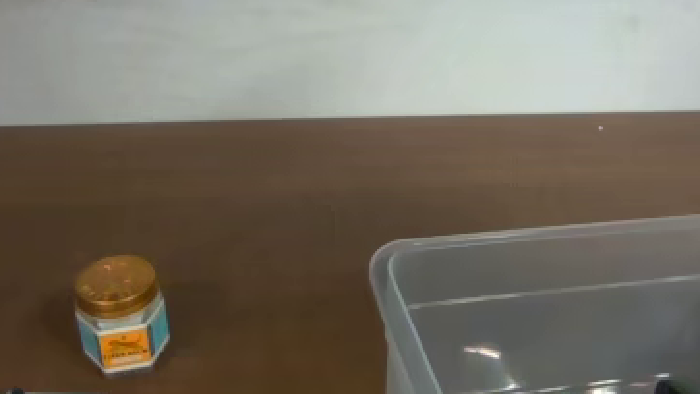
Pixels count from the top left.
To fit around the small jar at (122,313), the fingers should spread 4 cm.
